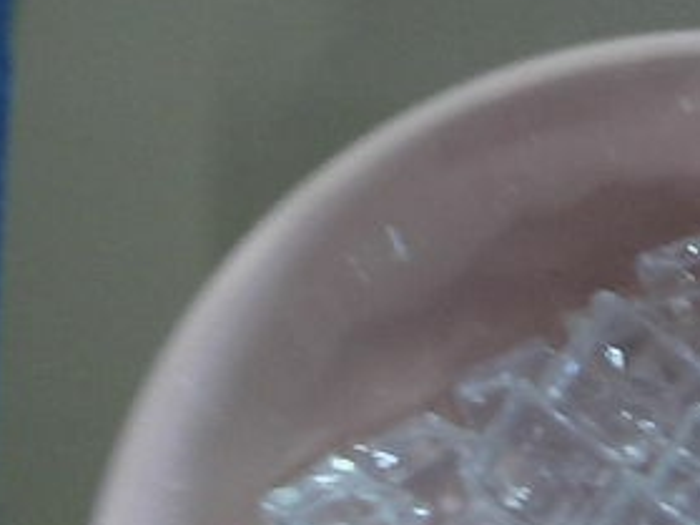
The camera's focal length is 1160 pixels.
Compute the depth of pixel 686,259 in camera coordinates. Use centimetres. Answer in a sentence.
The z-distance from the camera to pixel 686,259 is 24.1 cm.

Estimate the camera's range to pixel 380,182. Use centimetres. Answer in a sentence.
The distance from the camera to pixel 380,182 is 18.6 cm.

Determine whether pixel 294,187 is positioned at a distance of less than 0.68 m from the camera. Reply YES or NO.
YES.

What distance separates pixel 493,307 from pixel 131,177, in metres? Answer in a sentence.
Pixel 493,307 and pixel 131,177 sit about 0.099 m from each other.

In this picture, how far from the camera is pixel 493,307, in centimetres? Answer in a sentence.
Pixel 493,307 is at a depth of 25.1 cm.

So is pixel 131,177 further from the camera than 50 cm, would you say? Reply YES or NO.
NO.

